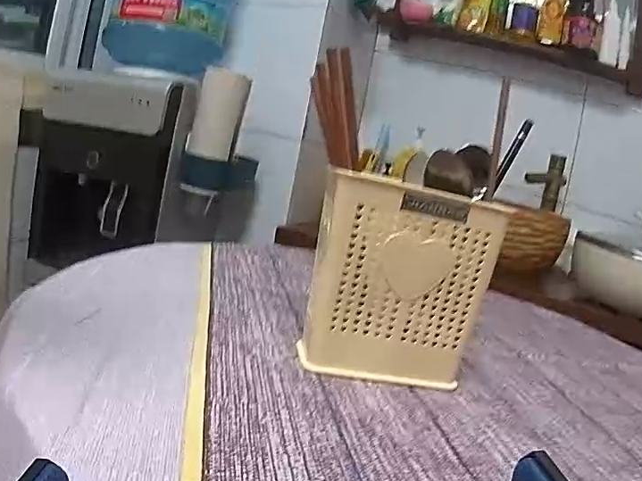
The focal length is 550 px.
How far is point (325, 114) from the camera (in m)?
0.385
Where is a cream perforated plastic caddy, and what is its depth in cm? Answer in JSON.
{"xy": [405, 258], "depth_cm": 39.4}
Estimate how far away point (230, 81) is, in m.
0.925
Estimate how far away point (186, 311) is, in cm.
49.2
